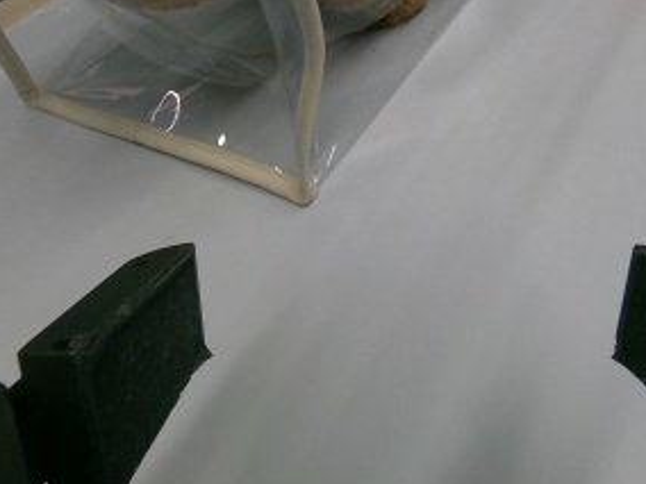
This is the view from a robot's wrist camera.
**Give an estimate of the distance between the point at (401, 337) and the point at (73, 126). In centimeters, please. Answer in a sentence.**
The vector from the point at (401, 337) to the point at (73, 126) has a length of 23.4 centimeters.

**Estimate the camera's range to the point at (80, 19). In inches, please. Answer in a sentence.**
The point at (80, 19) is at a depth of 14.9 inches.

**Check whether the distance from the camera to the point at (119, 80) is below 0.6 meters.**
yes

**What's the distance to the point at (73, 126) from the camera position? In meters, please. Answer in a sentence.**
Measured from the camera, the point at (73, 126) is 0.303 meters away.

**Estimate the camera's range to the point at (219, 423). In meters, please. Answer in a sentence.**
The point at (219, 423) has a depth from the camera of 0.185 meters.

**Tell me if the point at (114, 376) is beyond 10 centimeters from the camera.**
no

